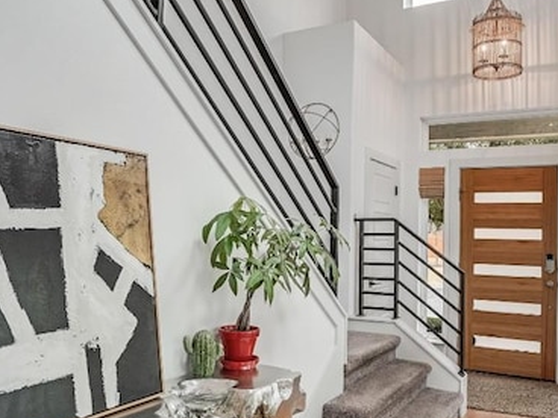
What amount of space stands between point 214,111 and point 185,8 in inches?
79.8

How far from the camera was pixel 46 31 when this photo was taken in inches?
64.7

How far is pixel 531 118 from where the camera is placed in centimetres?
495

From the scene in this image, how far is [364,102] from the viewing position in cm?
466

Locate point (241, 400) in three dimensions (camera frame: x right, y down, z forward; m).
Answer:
(-0.12, 0.64, 1.65)

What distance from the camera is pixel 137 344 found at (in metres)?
1.66

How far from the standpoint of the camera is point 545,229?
4723 mm

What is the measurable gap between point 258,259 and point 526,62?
13.7 ft

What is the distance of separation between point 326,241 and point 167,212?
224 centimetres

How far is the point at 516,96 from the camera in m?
4.94

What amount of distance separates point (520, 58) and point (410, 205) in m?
1.79

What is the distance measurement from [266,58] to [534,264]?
362 cm

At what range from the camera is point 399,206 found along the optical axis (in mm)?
5303

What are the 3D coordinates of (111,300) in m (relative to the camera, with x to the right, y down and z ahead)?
(-0.52, 0.29, 1.61)

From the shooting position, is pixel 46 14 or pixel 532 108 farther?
pixel 532 108

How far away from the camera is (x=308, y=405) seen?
2667 millimetres

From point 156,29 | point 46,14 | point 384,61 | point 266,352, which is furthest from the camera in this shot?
point 384,61

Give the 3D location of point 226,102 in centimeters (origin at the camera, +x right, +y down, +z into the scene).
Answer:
(-39, -82, 406)

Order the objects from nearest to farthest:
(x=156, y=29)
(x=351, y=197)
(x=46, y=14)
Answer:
1. (x=46, y=14)
2. (x=156, y=29)
3. (x=351, y=197)

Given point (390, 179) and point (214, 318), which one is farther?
point (390, 179)

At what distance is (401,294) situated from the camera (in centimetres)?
511

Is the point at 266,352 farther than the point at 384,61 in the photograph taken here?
No

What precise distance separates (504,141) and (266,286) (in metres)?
4.07
